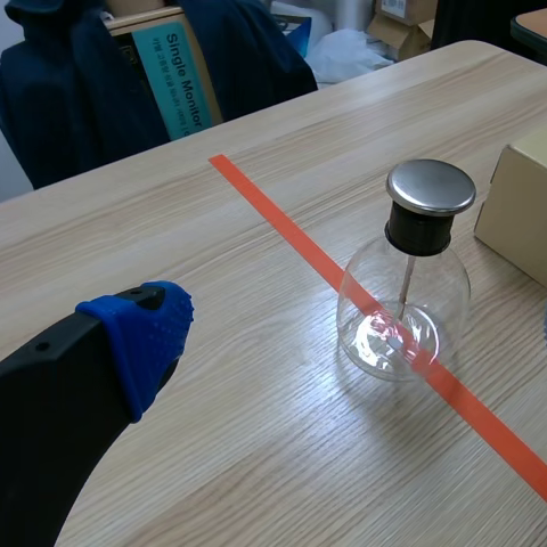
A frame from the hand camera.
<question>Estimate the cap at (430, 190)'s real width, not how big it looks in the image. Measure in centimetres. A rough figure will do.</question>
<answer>4 cm</answer>
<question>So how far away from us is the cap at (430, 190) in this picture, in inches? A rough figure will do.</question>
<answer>9 in</answer>
